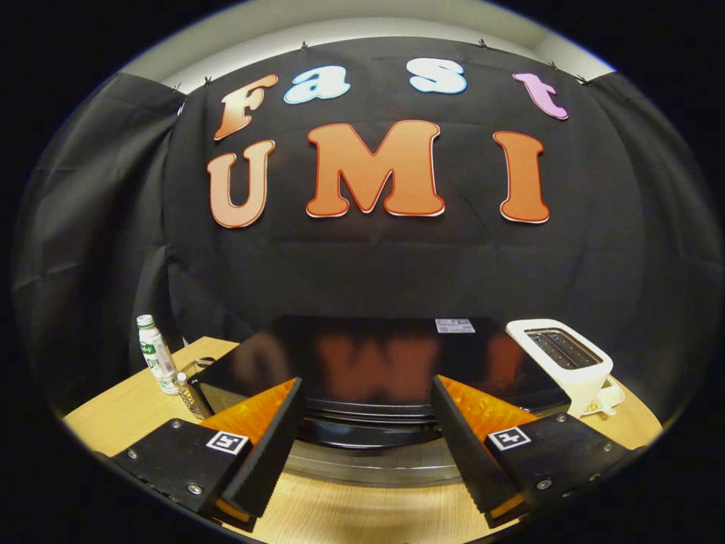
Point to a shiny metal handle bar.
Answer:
(373, 461)

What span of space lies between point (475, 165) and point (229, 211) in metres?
0.680

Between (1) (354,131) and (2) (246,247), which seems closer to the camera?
(1) (354,131)

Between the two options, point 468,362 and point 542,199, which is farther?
point 542,199

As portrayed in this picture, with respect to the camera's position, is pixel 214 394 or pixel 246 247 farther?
pixel 246 247

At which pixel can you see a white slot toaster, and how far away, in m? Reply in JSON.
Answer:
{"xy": [565, 363], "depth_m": 0.204}

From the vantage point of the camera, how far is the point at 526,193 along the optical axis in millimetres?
487

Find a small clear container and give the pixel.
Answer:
(187, 393)

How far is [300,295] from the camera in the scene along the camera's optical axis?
2.090 ft

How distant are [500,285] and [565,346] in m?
0.312

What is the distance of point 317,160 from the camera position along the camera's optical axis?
0.567 m

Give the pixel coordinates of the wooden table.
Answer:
[123,415]

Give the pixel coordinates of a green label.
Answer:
[155, 353]

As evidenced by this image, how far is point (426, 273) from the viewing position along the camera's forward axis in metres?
0.569

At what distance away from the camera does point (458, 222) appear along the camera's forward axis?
53.4 cm

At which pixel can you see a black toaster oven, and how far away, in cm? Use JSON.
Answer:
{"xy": [373, 363], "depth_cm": 20.1}

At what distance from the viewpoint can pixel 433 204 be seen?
538 mm

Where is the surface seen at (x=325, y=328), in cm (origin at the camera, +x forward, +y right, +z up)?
(28.1, -4.3, -7.5)

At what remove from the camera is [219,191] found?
0.634 meters

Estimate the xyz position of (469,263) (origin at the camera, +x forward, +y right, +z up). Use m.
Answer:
(0.546, 0.251, 0.025)

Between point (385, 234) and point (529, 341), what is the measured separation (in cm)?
40.3

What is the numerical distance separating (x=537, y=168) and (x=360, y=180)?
0.468 m

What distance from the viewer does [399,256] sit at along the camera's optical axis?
57.4 cm
